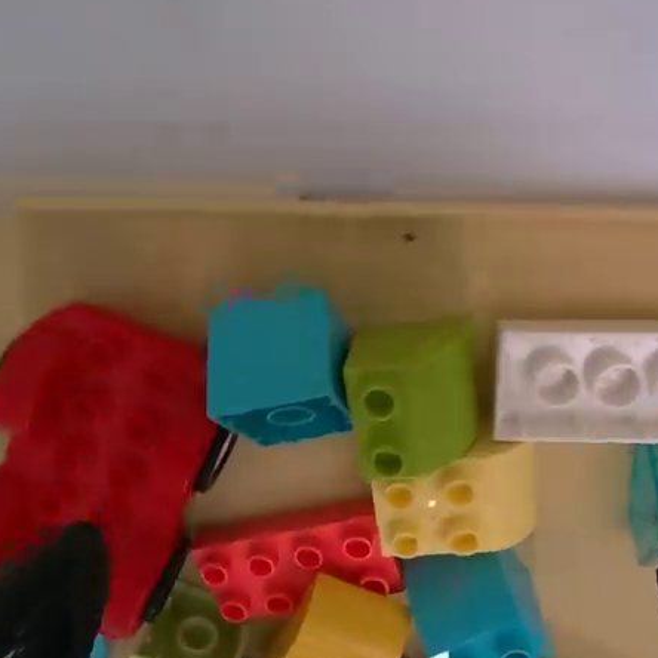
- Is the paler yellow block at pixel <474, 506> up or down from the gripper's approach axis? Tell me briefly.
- The gripper should go down.
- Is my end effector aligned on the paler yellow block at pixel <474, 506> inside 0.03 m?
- Nope.
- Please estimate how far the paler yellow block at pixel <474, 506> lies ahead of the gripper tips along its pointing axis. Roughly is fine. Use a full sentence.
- The paler yellow block at pixel <474, 506> lies ahead of the gripper tips, along the gripper axis, by 5 cm.
